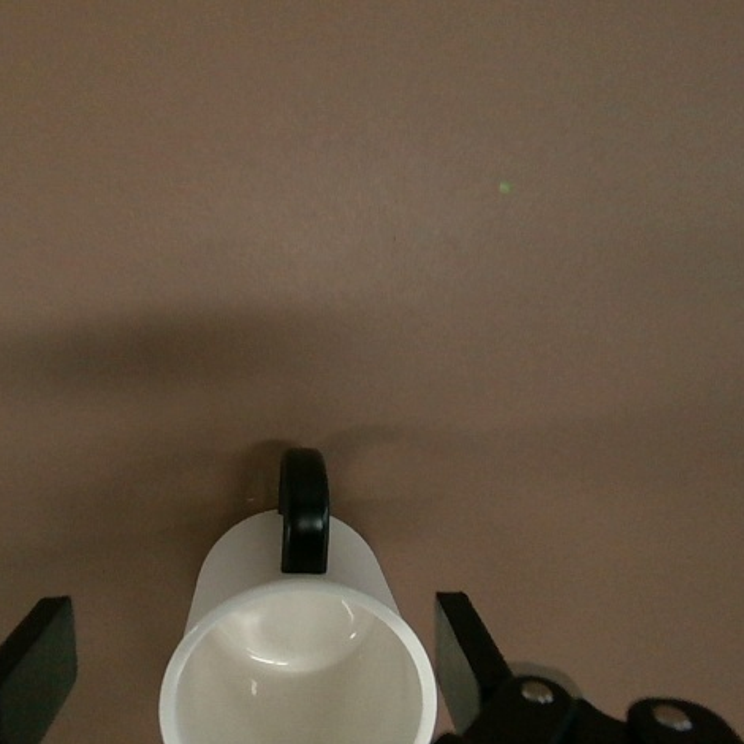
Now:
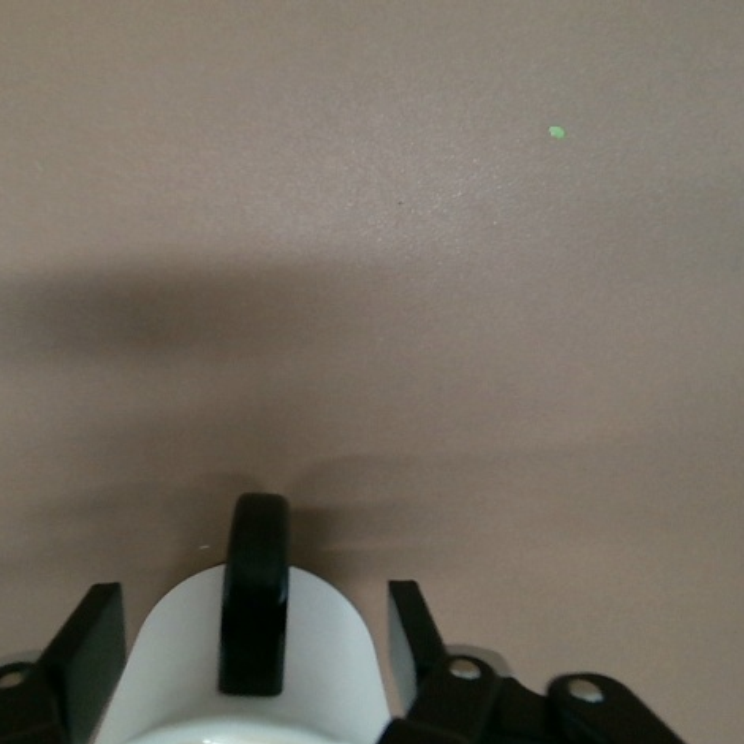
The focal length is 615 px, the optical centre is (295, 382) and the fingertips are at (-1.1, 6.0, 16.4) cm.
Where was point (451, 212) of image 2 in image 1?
[431, 244]
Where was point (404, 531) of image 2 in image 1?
[422, 482]
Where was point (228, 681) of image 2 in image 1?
[288, 563]
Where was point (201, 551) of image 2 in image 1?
[250, 501]
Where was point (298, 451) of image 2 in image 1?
[326, 422]
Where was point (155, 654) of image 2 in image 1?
[222, 574]
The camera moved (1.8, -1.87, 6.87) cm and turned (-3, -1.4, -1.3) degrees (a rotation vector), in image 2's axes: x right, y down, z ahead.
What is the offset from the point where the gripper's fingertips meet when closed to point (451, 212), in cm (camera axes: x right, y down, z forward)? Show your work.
Match in image 1: (431, 244)
Lens distortion: small
With the camera's turn undone = (431, 244) rotated by (3, 1.4, 1.3) degrees = (452, 212)
Parallax in x = 452 - 451 = 1 px, too small to triangulate
Depth ≈ 19.6 cm
Right of the camera = (x - centre x) · depth / focal length = (451 - 295) · 19.6 / 615 = 5.0 cm
Down from the camera = (y - centre y) · depth / focal length = (212 - 382) · 19.6 / 615 = -5.4 cm
Offset = (right, down, depth) - fingertips = (5.0, -5.4, 19.6) - (-1.1, 6.0, 16.4) = (6.1, -11.4, 3.2) cm
Is that point where the fingertips would close? no
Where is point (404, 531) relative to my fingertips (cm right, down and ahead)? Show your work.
Match in image 1: (422, 482)
Lens distortion: small
With the camera's turn undone = (422, 482) rotated by (3, 1.4, 1.3) degrees = (435, 453)
Parallax in y = 453 - 531 = -78 px
Pixels from centre = 453 - 382 = 71 px
Depth = (focal length · move down - pixels from centre · move ahead) / parallax = (615 · (-1.87) - 71 · 6.87) / (-78) = (-1150.05 - 487.77) / (-78) = -1637.82 / (-78) = 21.0 cm
Right of the camera = (x - centre x) · depth / focal length = (404 - 295) · 21.0 / 615 = 3.7 cm
Down from the camera = (y - centre y) · depth / focal length = (531 - 382) · 21.0 / 615 = 5.1 cm
Offset = (right, down, depth) - fingertips = (3.7, 5.1, 21.0) - (-1.1, 6.0, 16.4) = (4.8, -0.9, 4.6) cm
Is that point where the fingertips would close? no
